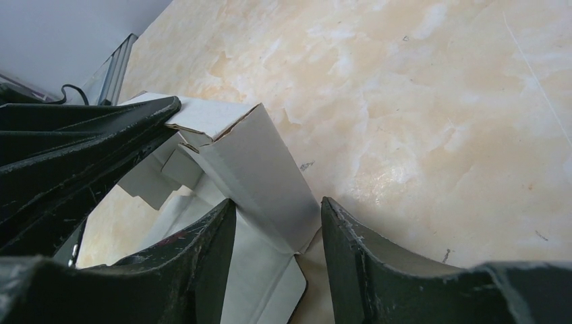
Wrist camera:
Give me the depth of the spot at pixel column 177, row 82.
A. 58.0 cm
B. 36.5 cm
B

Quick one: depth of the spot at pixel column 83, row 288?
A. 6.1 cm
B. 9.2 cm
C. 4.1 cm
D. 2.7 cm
C

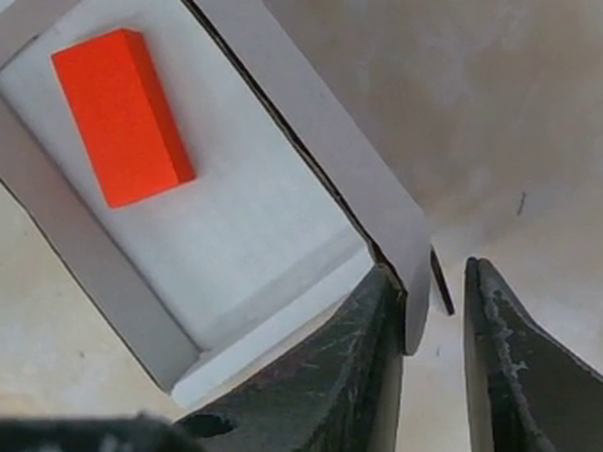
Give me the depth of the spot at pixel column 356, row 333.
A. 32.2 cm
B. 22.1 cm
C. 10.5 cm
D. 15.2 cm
C

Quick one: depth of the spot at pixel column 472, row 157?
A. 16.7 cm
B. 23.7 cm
B

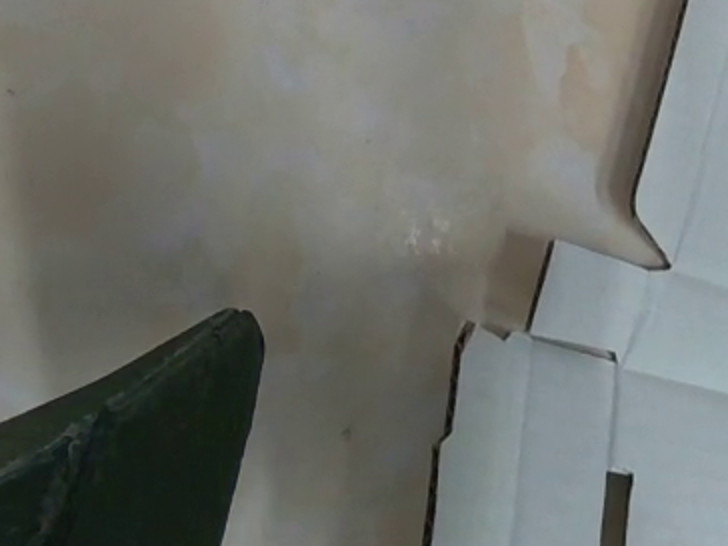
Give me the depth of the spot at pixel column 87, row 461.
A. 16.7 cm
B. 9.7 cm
B

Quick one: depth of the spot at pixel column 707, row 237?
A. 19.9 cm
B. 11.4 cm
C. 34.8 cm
A

